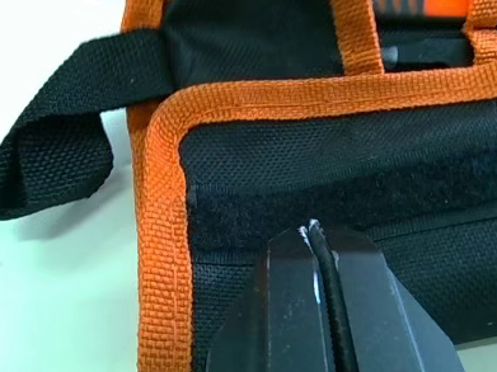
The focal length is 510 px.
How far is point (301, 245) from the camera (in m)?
0.085
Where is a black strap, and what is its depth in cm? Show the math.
Position in the image: (54, 156)
Endpoints: (8, 218), (151, 31)
Size in the image = √((151 − 8)² + (218 − 31)²) = 235 px
Physical size ≈ 5.4 cm
Distance = focal length × physical size ÷ size in the image = 510 × 5.4 ÷ 235 = 11.7 cm
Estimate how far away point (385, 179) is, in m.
0.106
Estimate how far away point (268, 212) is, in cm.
10.5
